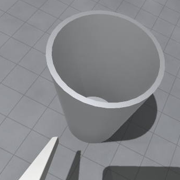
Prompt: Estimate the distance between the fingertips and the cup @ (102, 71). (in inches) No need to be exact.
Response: roughly 3 inches

